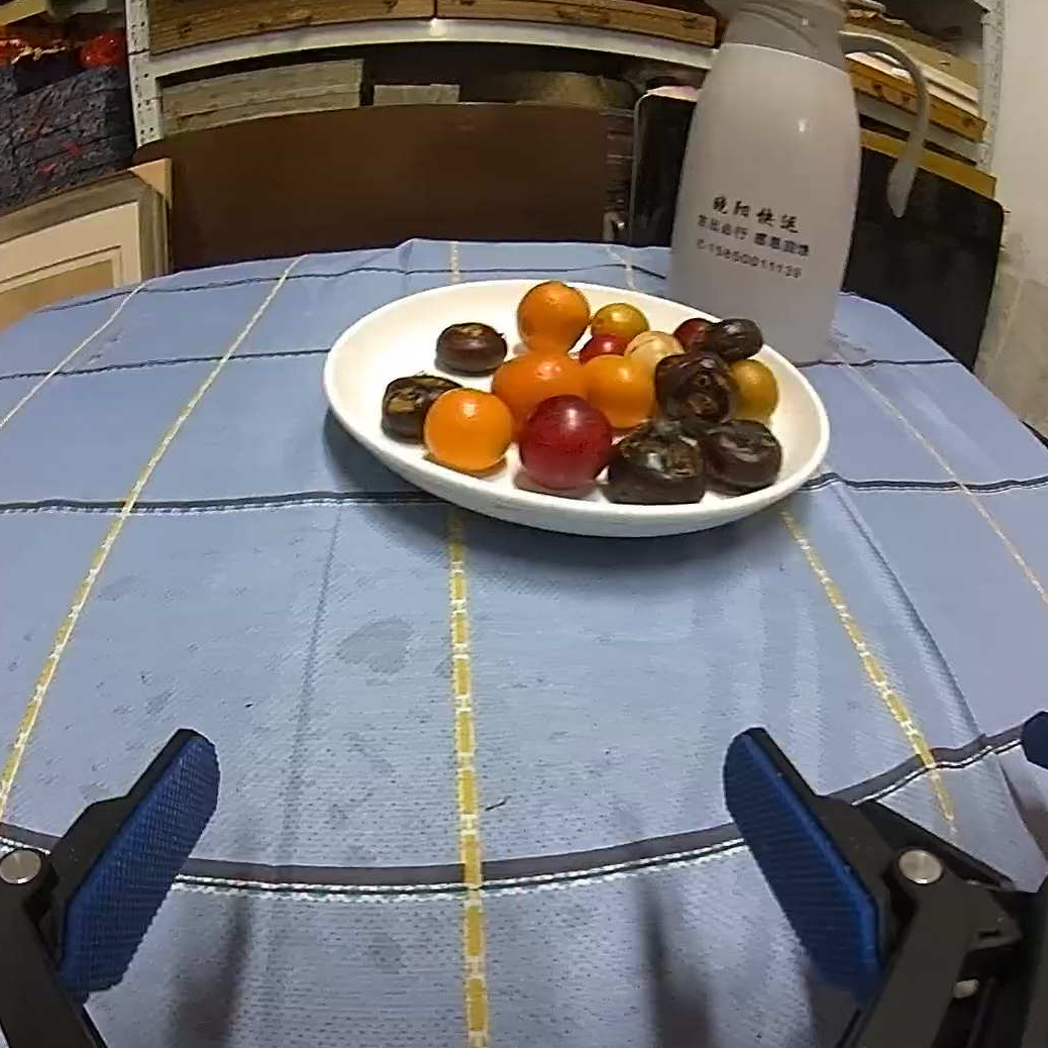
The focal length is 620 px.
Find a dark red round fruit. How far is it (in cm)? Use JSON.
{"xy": [564, 442], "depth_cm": 23.8}
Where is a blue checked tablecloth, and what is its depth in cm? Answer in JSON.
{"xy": [278, 625], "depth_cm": 21.5}
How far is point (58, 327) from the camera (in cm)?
46.6
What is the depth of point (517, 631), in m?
0.215
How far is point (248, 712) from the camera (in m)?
0.189
